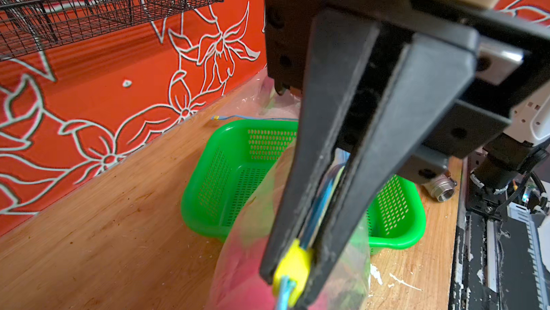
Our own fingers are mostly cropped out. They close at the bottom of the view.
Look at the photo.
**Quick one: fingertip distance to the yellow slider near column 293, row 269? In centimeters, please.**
4.1

